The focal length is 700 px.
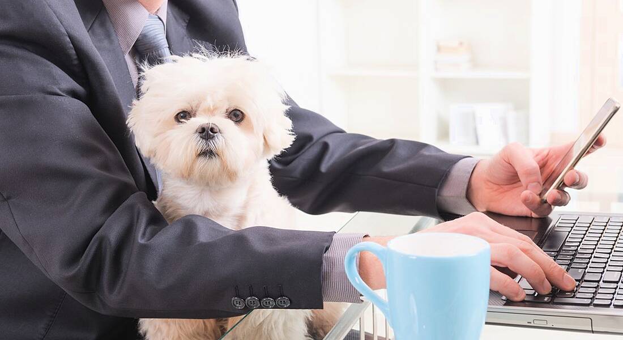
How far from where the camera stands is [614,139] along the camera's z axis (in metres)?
3.09

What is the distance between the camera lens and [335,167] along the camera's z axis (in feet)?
4.22

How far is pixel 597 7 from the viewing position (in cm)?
301

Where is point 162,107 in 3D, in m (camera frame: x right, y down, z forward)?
(-0.20, -0.08, 0.95)

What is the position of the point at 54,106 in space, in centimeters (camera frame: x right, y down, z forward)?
(-32, -8, 88)

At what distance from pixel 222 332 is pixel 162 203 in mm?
224

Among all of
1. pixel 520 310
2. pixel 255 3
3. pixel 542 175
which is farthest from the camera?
pixel 255 3

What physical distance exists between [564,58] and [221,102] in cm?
252

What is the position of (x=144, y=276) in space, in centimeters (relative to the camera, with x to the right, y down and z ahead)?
(-19, 12, 81)

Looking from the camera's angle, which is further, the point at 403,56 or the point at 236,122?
the point at 403,56

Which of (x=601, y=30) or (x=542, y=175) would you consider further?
(x=601, y=30)

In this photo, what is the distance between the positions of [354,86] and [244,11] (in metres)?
0.93

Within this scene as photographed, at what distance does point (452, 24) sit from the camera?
10.8 ft

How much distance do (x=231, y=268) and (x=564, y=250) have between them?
1.48 ft

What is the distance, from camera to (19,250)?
1020mm

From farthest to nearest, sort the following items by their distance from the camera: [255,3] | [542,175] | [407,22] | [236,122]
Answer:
1. [407,22]
2. [255,3]
3. [542,175]
4. [236,122]

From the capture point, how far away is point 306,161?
1.33 meters

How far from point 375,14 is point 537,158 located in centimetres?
238

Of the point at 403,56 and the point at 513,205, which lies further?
the point at 403,56

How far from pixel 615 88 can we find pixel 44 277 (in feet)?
8.83

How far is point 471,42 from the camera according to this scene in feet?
10.8

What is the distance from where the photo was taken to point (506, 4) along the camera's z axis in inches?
125

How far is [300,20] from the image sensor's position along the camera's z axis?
322 centimetres
